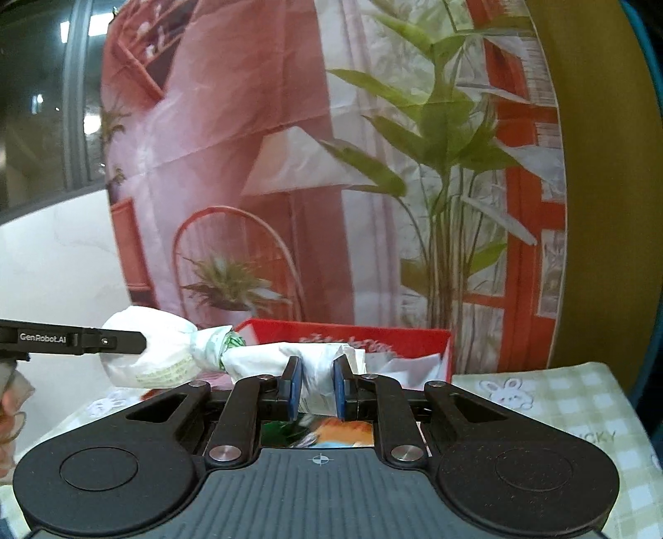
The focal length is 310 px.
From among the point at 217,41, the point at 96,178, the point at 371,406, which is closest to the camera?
the point at 371,406

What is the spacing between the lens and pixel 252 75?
51.0cm

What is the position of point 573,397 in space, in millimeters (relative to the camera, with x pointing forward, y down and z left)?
(320, 161, -381)

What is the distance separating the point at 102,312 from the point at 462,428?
1288 millimetres

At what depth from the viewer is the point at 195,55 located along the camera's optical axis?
21.35 inches

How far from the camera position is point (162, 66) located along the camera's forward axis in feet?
1.94

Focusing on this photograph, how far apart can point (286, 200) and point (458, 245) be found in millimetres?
325

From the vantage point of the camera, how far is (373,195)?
500mm

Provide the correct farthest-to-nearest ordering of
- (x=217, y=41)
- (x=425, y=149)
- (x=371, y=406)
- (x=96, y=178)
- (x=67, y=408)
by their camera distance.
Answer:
(x=96, y=178), (x=67, y=408), (x=217, y=41), (x=425, y=149), (x=371, y=406)

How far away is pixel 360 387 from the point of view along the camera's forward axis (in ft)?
0.32

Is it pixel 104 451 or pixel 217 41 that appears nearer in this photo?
pixel 104 451

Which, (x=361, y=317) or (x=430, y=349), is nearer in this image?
(x=430, y=349)

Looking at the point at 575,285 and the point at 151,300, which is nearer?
the point at 575,285

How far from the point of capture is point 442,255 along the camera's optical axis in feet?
1.57

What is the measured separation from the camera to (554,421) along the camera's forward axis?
29.7 centimetres

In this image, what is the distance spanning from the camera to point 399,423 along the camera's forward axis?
67mm

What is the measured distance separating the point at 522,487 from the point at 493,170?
1.577ft

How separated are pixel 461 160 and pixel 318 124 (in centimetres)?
25.4

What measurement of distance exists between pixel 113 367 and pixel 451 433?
0.25m

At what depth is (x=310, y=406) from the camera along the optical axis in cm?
13.6

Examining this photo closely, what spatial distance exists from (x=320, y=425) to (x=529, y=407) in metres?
0.31

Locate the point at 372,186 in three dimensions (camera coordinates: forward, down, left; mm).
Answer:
(495, -173, -94)

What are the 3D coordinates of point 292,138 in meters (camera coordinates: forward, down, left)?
(0.525, -0.278, 0.045)
